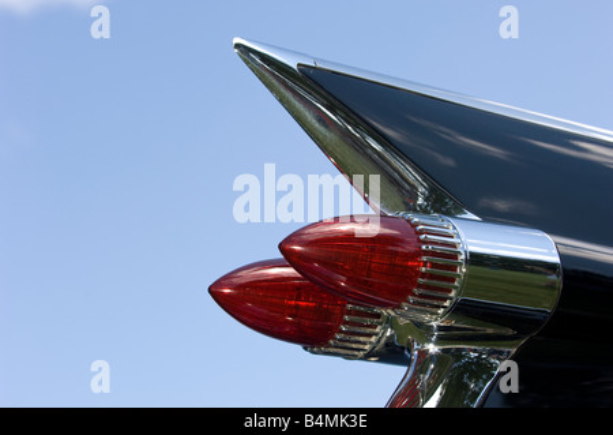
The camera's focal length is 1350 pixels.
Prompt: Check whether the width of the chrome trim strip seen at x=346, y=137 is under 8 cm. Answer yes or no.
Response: yes

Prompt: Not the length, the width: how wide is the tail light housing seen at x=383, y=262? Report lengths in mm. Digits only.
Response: 85

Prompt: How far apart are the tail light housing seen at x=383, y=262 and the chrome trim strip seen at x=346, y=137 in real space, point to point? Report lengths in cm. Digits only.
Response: 17.1

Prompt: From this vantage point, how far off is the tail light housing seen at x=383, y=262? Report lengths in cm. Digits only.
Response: 126.2

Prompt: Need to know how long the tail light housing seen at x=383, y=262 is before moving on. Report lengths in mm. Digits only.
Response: 174

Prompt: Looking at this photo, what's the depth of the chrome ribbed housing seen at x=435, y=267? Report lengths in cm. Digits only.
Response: 126.0

